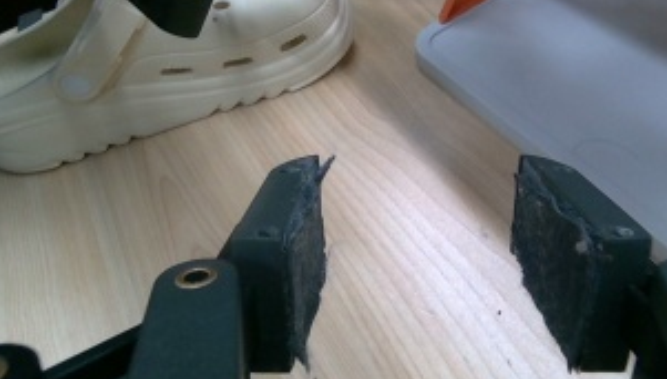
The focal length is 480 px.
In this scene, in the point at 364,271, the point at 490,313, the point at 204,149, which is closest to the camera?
the point at 490,313

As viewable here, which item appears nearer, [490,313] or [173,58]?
[490,313]

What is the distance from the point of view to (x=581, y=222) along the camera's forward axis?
0.07 m

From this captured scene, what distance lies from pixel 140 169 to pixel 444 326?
21.1cm

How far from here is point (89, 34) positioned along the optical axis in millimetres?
270

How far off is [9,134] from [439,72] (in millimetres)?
264

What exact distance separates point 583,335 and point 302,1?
26.0 centimetres

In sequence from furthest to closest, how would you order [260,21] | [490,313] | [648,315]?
[260,21]
[490,313]
[648,315]

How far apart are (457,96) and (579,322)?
0.23 metres

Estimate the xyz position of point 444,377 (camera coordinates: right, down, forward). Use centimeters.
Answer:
(4.7, 7.9, 20.3)

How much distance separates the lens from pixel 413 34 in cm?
33.0

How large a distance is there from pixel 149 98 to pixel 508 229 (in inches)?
8.91

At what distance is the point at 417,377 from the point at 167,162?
20.0 cm

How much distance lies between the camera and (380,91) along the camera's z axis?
0.30 metres

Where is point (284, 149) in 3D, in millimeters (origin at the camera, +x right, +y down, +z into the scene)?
(-29, -24, 296)

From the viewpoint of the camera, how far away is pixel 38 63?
32.0cm

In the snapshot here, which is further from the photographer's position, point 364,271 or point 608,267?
point 364,271

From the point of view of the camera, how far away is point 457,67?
29.1 cm

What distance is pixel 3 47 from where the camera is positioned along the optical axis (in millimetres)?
323

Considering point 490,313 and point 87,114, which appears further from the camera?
point 87,114

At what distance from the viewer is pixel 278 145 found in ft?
0.98

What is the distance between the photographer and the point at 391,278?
233 millimetres

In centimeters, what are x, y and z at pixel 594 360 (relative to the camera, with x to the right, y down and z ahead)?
(4.2, 2.7, 7.4)
